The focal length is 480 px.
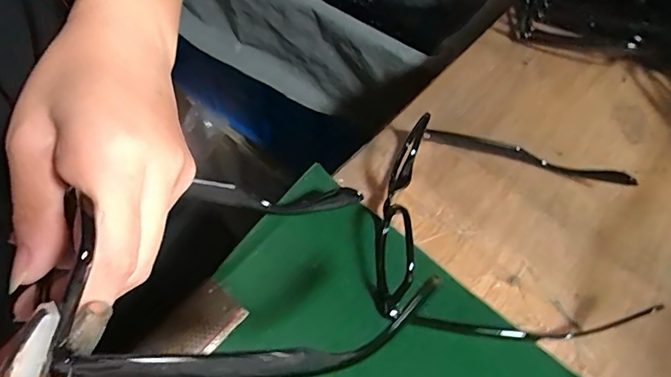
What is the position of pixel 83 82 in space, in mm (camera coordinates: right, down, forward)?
(-88, -37, 162)

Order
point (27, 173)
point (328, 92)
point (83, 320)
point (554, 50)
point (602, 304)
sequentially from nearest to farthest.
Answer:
1. point (83, 320)
2. point (27, 173)
3. point (602, 304)
4. point (554, 50)
5. point (328, 92)

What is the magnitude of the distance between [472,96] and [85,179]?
0.327 metres

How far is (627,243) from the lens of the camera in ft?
1.133

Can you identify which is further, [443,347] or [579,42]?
[579,42]

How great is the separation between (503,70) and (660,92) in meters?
0.131

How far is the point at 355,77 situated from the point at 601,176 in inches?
12.49

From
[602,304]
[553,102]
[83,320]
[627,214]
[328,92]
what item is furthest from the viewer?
[328,92]

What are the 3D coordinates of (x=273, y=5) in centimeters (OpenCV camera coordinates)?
(-7.8, -22.8, 58.9)

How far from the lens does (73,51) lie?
0.171 meters

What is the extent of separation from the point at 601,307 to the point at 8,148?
0.331 meters

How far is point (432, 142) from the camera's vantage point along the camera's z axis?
0.367 meters

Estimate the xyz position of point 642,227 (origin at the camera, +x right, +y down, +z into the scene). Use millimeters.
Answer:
(218, 27, 355)

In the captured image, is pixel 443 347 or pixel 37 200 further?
pixel 443 347

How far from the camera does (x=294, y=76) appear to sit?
660mm

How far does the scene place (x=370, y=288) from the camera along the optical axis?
0.978ft

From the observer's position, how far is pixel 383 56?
0.535 m

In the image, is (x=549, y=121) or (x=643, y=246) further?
(x=549, y=121)

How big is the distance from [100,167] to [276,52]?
1.721 ft

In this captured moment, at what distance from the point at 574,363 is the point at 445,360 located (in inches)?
3.24

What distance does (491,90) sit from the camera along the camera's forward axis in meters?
0.406

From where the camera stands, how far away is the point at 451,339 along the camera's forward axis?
0.933 feet

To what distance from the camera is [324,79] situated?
0.625m
